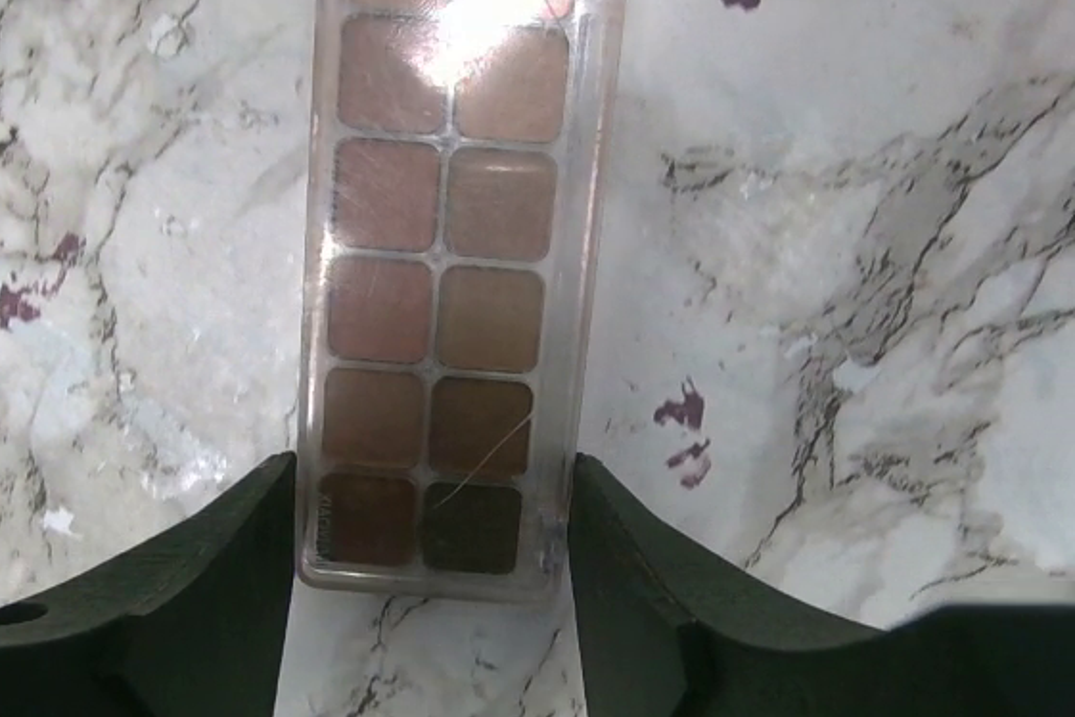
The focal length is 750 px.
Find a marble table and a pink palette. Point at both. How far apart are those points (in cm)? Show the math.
Marble table: at (79, 254), depth ≈ 14.9 cm
Pink palette: at (434, 254), depth ≈ 13.9 cm
Difference in the image plane ≈ 7.1 cm
Depth difference = 14.9 - 13.9 = 1.0 cm
Total distance = √(difference in the image plane² + depth difference²) = √(7.1² + 1.0²) = 7.2 cm
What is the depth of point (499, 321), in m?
0.141
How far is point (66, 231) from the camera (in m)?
0.148
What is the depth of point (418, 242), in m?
0.139
